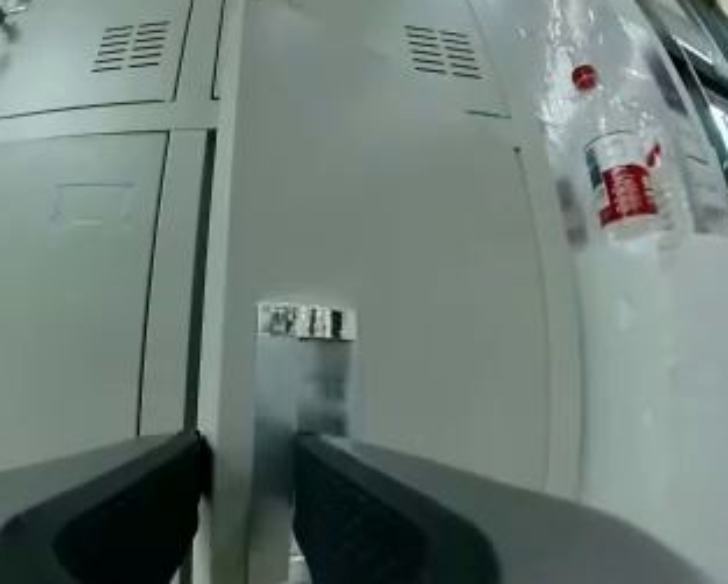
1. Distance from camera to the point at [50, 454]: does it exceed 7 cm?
yes
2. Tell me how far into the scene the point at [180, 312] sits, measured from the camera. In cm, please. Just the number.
20.6
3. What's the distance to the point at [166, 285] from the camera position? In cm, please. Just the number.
20.6
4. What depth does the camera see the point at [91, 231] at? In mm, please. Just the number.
196
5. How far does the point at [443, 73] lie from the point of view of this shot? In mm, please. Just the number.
296
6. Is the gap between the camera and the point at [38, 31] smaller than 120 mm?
no
